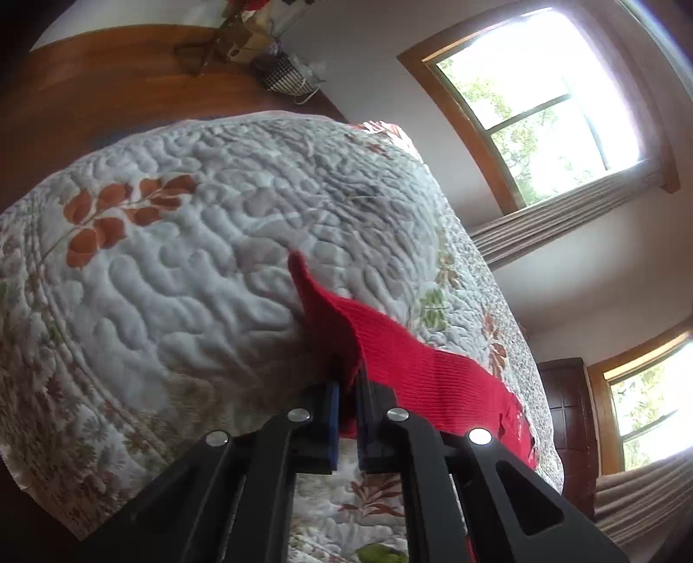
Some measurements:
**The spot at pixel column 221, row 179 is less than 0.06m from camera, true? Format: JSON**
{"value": false}

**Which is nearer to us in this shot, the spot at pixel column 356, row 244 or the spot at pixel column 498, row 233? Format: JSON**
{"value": "spot at pixel column 356, row 244"}

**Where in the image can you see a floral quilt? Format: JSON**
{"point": [195, 269]}

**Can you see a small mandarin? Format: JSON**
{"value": false}

